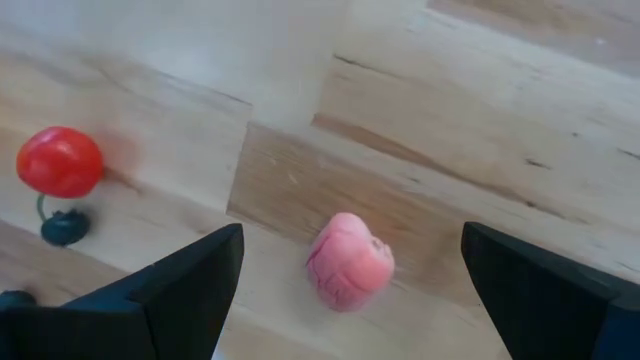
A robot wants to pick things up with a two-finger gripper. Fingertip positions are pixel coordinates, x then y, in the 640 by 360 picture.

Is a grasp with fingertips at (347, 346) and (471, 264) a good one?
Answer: No

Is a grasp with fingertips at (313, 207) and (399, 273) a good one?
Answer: Yes

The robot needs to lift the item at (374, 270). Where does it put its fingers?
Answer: [[296, 206], [394, 295]]

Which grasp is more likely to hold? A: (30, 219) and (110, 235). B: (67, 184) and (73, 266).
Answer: A

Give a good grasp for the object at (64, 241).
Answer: [[28, 220], [113, 229]]

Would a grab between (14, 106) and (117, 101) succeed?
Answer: No

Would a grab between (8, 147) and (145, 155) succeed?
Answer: Yes

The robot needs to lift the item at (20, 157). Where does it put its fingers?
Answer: [[9, 122], [142, 199]]

